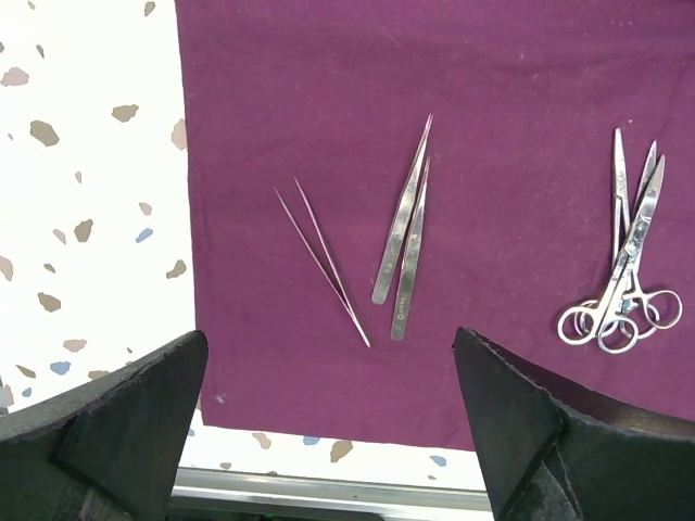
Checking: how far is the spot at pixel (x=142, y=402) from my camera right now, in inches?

Approximately 4.0 inches.

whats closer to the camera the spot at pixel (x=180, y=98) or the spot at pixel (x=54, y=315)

The spot at pixel (x=180, y=98) is the nearer one.

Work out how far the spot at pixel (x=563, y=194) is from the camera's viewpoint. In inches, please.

10.9 inches.

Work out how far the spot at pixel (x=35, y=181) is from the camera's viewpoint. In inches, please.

The depth is 11.9 inches.

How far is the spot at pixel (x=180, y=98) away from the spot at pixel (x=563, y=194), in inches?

I get 10.3 inches.

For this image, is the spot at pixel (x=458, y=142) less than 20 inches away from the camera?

Yes.

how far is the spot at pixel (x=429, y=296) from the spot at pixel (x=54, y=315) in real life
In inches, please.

It's about 11.5 inches.

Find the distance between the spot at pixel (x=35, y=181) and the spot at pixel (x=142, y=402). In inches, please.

That's roughly 11.2 inches.

